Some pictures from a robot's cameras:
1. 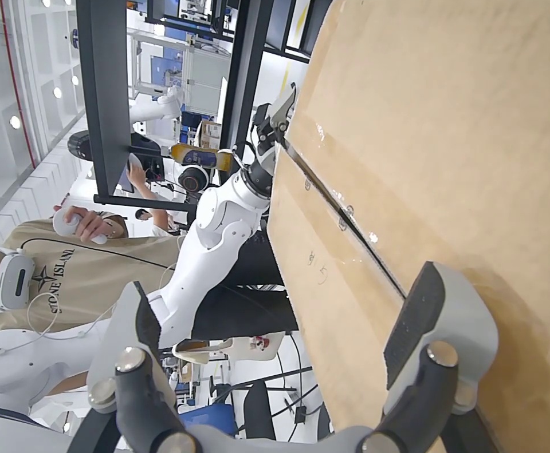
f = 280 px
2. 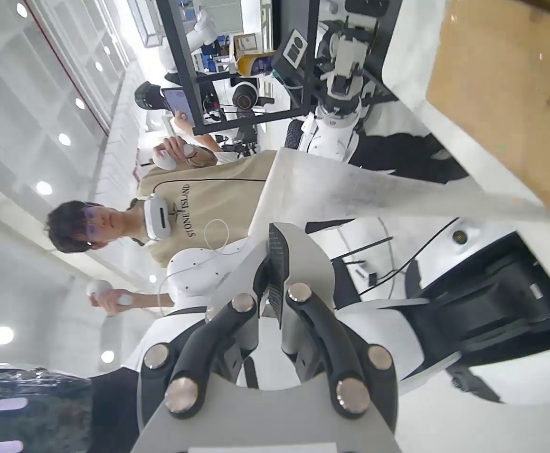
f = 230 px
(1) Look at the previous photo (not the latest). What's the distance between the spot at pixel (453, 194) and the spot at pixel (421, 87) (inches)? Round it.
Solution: roughly 2 in
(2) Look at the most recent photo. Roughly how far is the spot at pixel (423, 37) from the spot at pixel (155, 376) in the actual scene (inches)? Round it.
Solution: 24 in
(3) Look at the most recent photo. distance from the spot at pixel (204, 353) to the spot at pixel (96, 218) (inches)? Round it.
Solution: Around 32 in, point to point.
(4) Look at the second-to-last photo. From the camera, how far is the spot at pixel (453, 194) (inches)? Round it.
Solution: Maybe 4 in.
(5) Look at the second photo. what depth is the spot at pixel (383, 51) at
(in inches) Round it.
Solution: 30 in from the camera.
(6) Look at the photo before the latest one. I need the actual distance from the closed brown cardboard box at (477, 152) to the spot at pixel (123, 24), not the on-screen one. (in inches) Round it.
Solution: ~39 in
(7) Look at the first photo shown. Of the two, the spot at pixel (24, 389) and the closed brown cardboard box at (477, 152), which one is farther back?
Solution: The spot at pixel (24, 389), by depth.
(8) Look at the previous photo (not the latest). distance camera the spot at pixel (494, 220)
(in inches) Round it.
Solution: Somewhere near 4 in.
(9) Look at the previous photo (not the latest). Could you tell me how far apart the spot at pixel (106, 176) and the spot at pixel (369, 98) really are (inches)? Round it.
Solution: Best guess: 29 in.
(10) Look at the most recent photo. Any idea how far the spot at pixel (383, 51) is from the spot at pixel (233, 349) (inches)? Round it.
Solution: I get 40 in.
